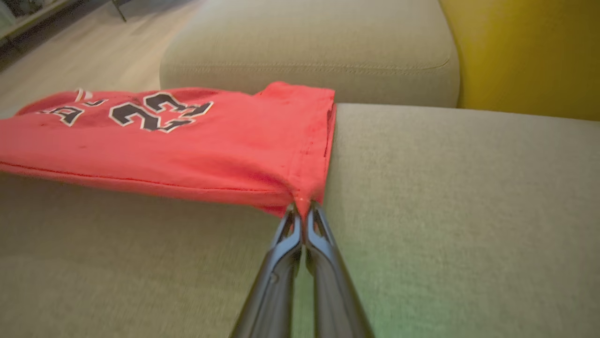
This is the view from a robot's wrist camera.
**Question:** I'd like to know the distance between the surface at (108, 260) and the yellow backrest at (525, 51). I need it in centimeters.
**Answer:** 48.1 centimeters

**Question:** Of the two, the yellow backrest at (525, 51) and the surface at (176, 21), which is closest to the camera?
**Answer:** the yellow backrest at (525, 51)

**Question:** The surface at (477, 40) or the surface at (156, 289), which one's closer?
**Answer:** the surface at (156, 289)

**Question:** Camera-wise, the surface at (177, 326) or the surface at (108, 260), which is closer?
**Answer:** the surface at (177, 326)

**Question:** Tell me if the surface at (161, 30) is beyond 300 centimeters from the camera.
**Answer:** nope

